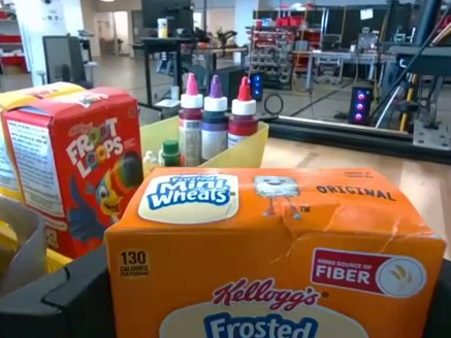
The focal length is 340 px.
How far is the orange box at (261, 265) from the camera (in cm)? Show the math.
Physical span ≈ 6.9 cm
Edges: (109, 265), (440, 265)
Span in pixels = 440 - 109 = 331 px
Depth = focal length * physical span / span in pixels = 340 * 6.9 / 331 = 7.1 cm
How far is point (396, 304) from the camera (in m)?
0.07
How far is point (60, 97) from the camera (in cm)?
20.7
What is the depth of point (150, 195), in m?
0.08
